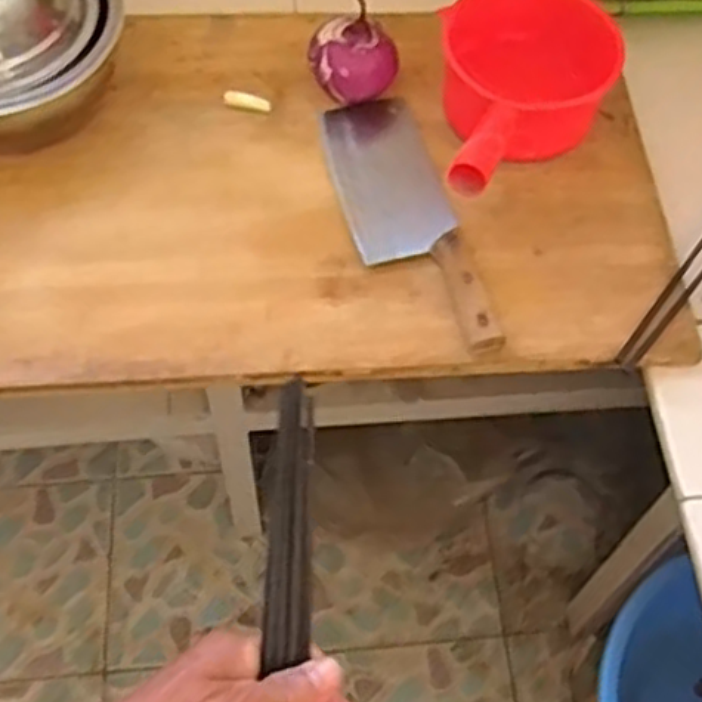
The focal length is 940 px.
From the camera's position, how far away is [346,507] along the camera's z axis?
1.430 m

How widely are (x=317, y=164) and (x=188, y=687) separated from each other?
552 millimetres

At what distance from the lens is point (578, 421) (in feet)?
4.947

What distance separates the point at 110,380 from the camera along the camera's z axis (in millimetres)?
758

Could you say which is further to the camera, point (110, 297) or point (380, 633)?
point (380, 633)

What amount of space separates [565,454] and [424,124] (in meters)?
0.790

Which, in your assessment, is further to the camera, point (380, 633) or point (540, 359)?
point (380, 633)

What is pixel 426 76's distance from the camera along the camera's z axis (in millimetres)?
928

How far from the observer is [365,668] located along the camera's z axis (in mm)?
1449

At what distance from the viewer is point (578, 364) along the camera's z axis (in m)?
0.779

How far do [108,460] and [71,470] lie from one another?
61 mm

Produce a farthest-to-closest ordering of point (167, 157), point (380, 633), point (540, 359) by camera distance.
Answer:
point (380, 633) → point (167, 157) → point (540, 359)

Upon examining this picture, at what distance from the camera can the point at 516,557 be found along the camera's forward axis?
152.1 cm

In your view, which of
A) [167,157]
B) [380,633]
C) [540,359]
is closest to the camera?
[540,359]

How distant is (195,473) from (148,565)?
0.157 metres

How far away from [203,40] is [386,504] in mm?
756

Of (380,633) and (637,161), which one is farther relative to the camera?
(380,633)

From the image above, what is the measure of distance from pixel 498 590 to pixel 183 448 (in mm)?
555

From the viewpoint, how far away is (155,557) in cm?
149.3

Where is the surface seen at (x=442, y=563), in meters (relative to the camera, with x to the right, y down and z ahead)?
(0.148, 0.339, 1.512)

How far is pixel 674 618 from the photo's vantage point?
1030 mm

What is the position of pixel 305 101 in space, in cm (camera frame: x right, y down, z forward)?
(-4.4, -24.4, 90.5)

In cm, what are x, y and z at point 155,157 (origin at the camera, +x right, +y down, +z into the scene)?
(-18.1, -18.0, 86.8)
